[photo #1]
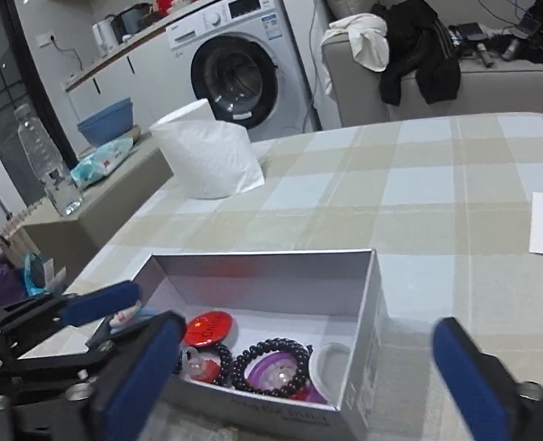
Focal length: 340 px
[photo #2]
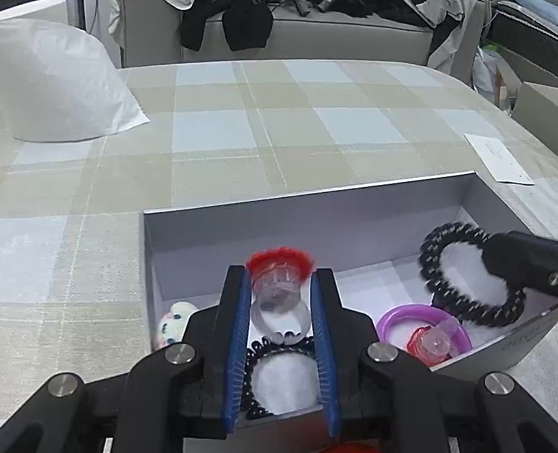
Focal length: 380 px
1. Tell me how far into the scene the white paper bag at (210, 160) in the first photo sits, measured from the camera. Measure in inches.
Looks like 17.6 in.
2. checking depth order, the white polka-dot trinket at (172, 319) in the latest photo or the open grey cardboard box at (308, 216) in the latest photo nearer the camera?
The closer one is the white polka-dot trinket.
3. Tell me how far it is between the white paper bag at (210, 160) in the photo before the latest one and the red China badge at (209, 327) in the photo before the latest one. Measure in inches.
Roughly 10.3 in.
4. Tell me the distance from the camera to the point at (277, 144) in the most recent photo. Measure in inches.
12.6 in from the camera.
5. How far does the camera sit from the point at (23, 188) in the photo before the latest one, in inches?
Maybe 70.9 in.
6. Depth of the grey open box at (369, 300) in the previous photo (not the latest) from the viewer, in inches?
Roughly 6.2 in.
